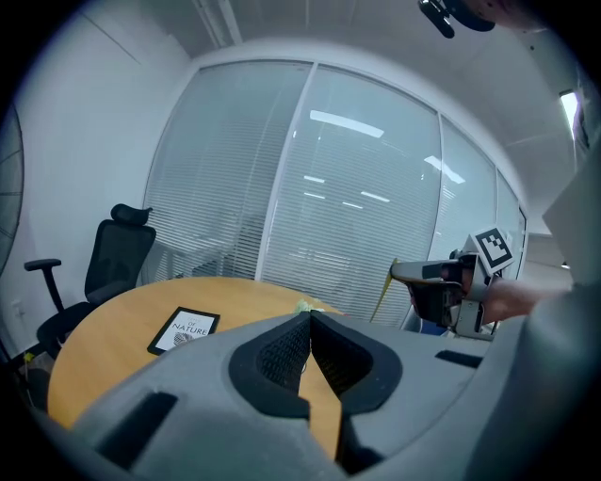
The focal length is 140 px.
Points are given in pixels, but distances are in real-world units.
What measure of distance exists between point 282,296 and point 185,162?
106.7 cm

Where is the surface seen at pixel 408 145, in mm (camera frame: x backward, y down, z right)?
(-726, -657, 738)

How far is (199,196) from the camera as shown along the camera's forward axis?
0.77m

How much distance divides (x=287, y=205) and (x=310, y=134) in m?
0.46

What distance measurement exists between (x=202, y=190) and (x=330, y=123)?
89.8 centimetres

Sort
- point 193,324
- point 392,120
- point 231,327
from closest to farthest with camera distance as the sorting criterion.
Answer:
point 193,324 < point 231,327 < point 392,120

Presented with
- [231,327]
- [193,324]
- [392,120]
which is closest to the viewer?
[193,324]

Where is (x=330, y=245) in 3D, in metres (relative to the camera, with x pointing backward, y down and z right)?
(-0.797, 0.027, 0.169)

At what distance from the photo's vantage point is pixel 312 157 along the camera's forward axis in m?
0.75

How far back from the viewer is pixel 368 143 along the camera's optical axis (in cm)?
73.4

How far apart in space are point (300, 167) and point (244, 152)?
0.35 meters

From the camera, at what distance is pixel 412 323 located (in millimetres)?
826

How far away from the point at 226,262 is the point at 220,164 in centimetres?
60.9

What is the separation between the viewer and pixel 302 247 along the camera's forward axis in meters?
0.80

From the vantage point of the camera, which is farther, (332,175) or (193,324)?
(332,175)

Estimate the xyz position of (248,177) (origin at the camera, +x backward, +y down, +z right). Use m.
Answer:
(-0.764, -0.369, -0.305)

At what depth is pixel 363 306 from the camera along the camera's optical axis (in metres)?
0.83

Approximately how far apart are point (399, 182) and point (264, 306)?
1035 mm

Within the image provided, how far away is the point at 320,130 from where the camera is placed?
72.9 centimetres

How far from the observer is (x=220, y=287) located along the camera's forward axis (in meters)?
0.60

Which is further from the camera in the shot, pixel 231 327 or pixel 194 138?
pixel 194 138

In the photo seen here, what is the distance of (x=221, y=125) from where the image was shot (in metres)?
0.72

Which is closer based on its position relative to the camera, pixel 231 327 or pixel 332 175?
pixel 231 327
